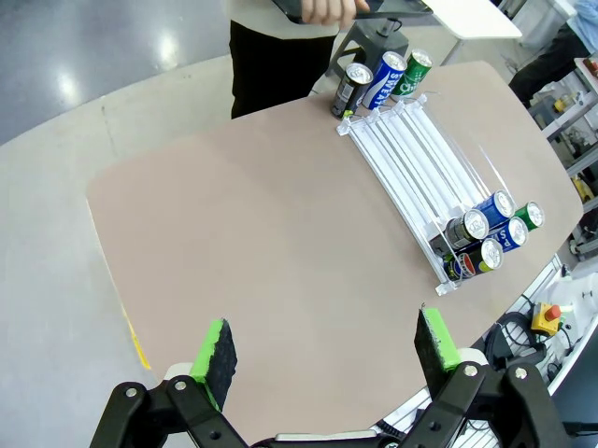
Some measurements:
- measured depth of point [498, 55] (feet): 8.3
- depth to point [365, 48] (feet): 5.1
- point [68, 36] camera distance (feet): 5.2
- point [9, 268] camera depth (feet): 3.7
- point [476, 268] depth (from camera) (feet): 1.7
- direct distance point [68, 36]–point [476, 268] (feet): 8.2
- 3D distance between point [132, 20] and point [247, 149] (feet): 6.4
